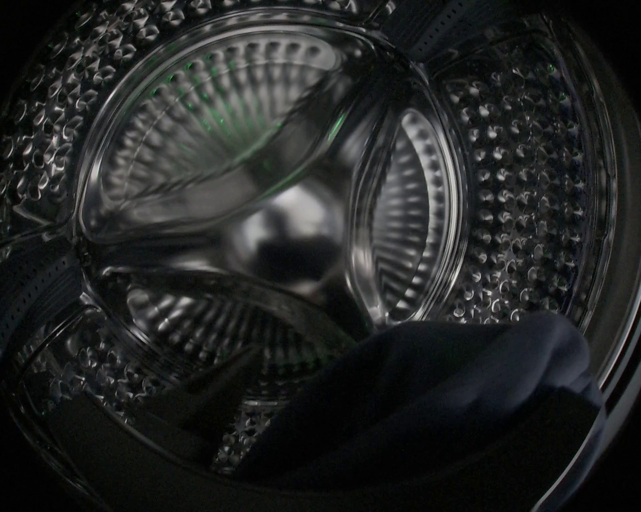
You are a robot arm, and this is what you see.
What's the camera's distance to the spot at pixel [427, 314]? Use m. 0.238 m.
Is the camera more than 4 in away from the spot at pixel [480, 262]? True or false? True.
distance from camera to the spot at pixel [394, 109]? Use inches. 5.6 in.
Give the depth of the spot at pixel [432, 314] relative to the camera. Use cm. 23.5 cm.
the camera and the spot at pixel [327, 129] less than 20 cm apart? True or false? True.
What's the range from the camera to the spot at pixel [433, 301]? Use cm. 23.8 cm.
